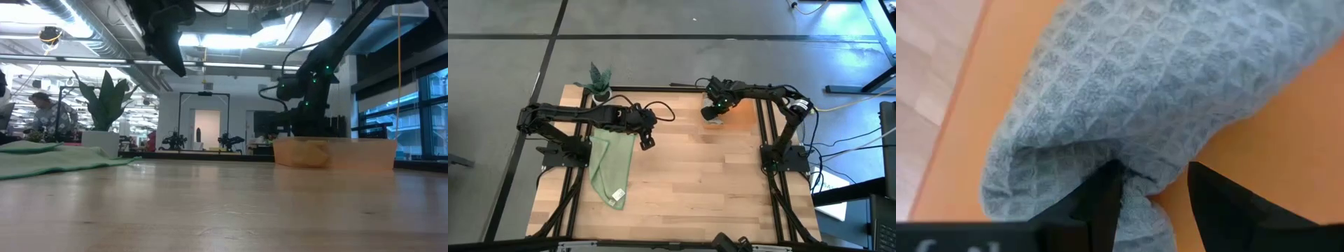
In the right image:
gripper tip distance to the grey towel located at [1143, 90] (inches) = 1.9
